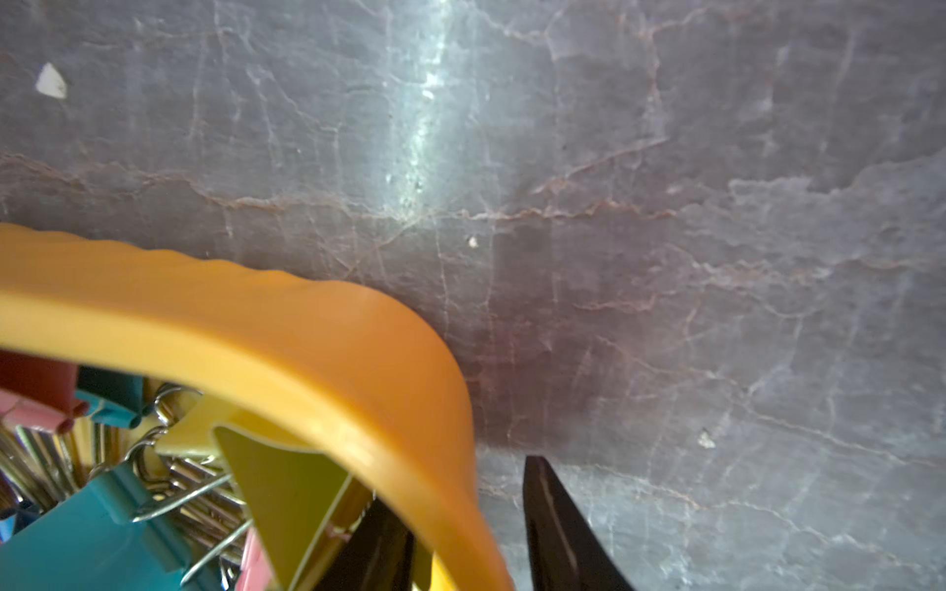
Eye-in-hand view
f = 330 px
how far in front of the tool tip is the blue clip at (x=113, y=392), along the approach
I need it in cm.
Looks like 1.5 cm.
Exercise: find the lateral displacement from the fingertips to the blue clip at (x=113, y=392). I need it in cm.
11.0 cm left, roughly.
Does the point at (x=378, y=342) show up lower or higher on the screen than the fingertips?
In the image, the point at (x=378, y=342) appears higher than the fingertips.
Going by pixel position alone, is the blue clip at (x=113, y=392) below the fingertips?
No.
